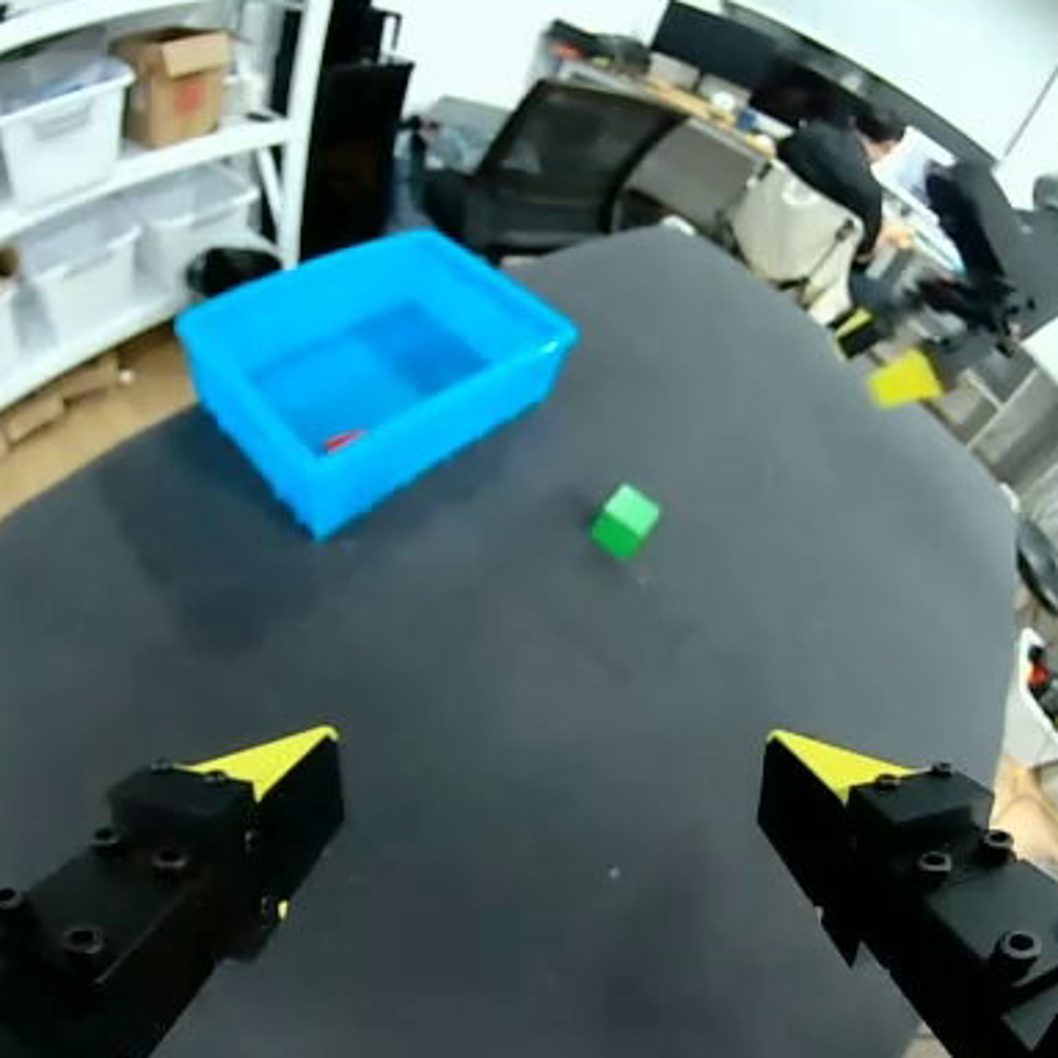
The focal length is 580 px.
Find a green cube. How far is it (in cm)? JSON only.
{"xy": [624, 522], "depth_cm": 36.7}
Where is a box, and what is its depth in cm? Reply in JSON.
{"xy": [447, 436], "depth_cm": 36.7}
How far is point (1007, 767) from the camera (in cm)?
133.0
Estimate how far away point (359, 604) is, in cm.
30.7
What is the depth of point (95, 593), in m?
0.252
